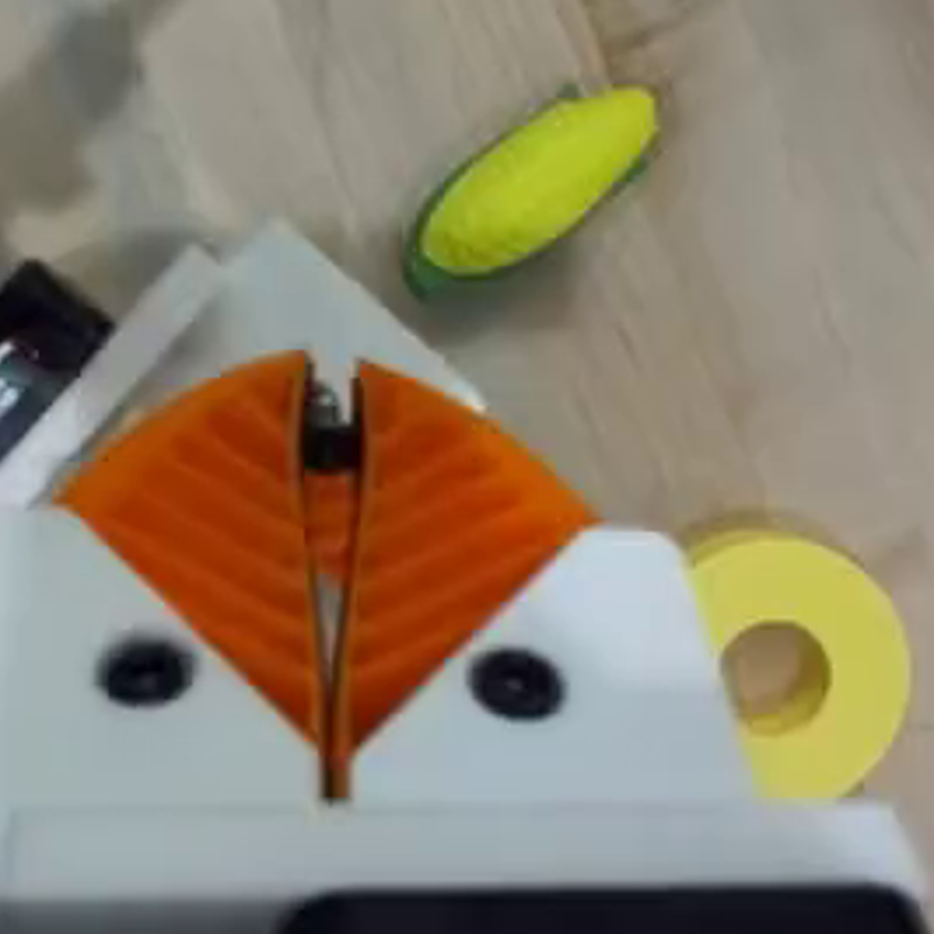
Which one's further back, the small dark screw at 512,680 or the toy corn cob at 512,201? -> It's the toy corn cob.
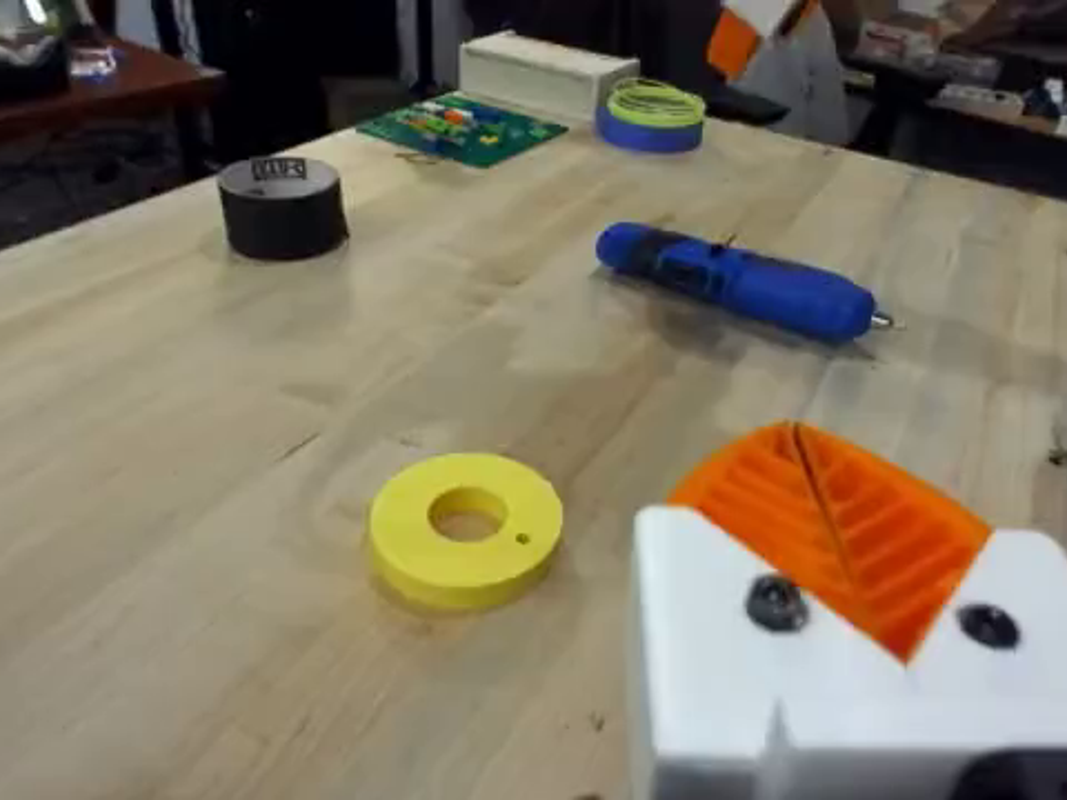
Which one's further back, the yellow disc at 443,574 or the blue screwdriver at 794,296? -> It's the blue screwdriver.
